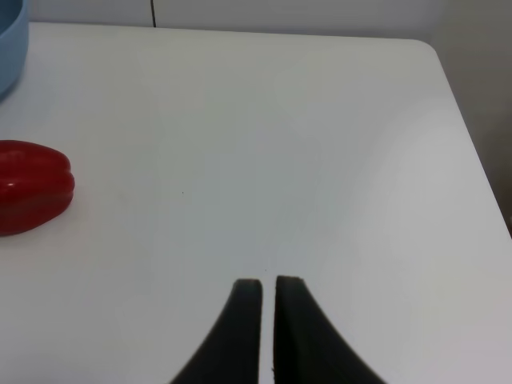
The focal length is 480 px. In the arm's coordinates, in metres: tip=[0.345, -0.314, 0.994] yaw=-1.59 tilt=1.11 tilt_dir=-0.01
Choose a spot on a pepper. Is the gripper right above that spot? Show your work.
Pepper: at (36, 178)
Where the gripper would land: below the image
Gap right in the image ≈ -0.185 m
Gap up in the image ≈ 0.215 m
Image right, in the arm's axes = (cos(yaw), sin(yaw)) = (cos(-1.59), sin(-1.59)) = (-0.019, -1.000)
Image up, in the arm's axes = (-sin(yaw), cos(yaw)) = (1.000, -0.019)
Move = gap right * image right + gap up * image up = -0.185 * (-0.019, -1.000) + 0.215 * (1.000, -0.019) = (0.219, 0.181) m
New position = tip + move = (0.345, -0.314) + (0.219, 0.181) = (0.564, -0.133) m
Distance to move = sqrt(0.219^2 + 0.181^2) = 0.284 m
Lined up (within 0.02 m)? 0.284 >= 0.02, so no
